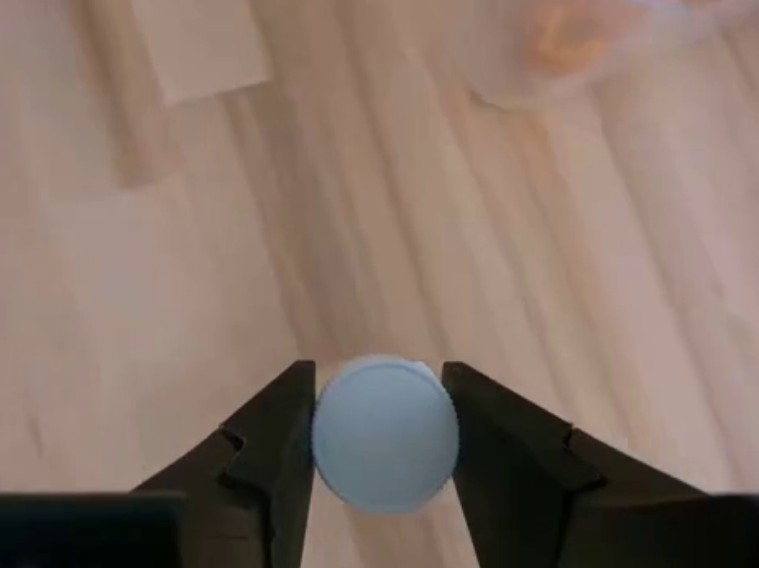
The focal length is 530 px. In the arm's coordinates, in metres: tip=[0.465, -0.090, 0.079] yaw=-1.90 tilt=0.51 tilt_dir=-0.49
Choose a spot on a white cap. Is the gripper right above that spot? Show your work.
White cap: pixel (383, 419)
Going straight down, the gripper lands at: (385, 381)
Error right in the picture ≈ -0.003 m
Error up in the picture ≈ -0.005 m
Picture right, in the arm's axes = (cos(yaw), sin(yaw)) = (cos(-1.90), sin(-1.90)) = (-0.323, -0.946)
Picture up, in the arm's axes = (-sin(yaw), cos(yaw)) = (0.946, -0.323)
Move = error right × picture right + error up × picture up = -0.003 × (-0.323, -0.946) + (-0.005) × (0.946, -0.323) = (-0.004, 0.004) m
Goal = tip + move = (0.465, -0.090) + (-0.004, 0.004) = (0.461, -0.086) m
Distance to move = √((-0.004)² + 0.004²) = 0.006 m
Lined up (within 0.02 m)? 0.006 < 0.02, so yes
